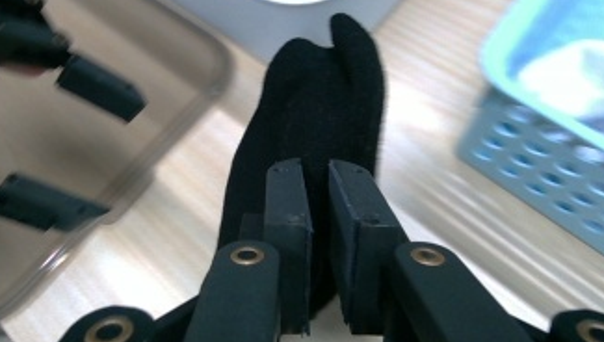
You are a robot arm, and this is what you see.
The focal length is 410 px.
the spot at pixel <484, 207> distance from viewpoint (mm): 230
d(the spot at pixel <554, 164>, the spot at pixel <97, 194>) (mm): 246
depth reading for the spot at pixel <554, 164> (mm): 185
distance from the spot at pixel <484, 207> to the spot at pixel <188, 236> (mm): 168
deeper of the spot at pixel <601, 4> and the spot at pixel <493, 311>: spot at pixel <601, 4>
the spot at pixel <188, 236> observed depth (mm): 232
